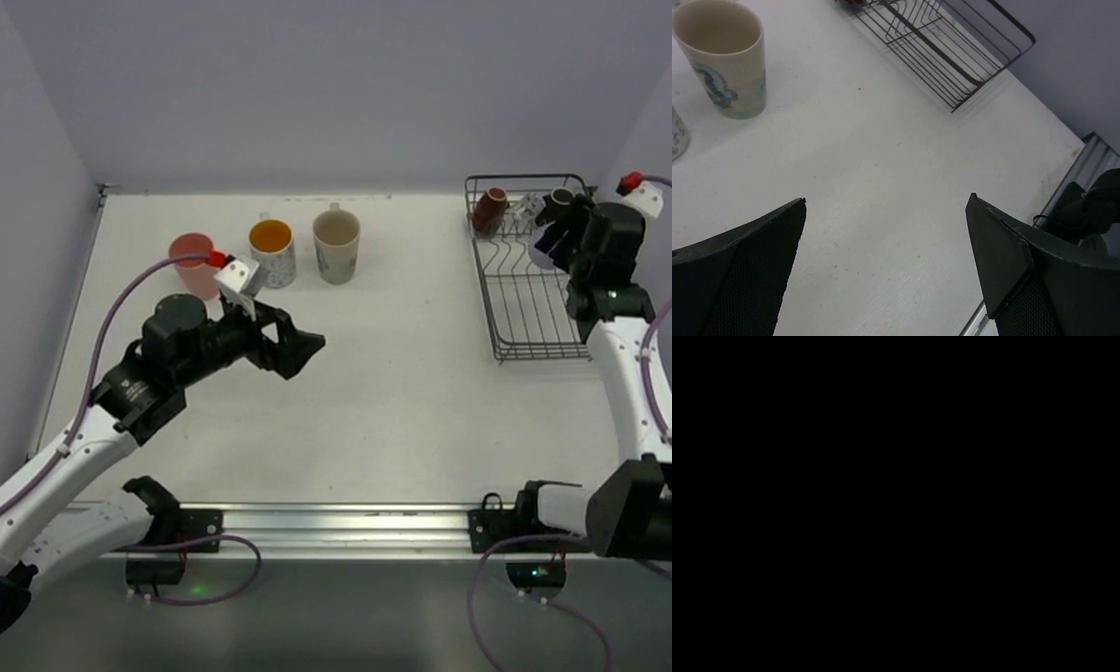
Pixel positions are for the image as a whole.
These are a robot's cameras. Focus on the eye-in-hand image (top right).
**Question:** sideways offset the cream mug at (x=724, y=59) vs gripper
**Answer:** Left 18.9 centimeters

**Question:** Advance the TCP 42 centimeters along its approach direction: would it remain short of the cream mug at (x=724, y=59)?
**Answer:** No

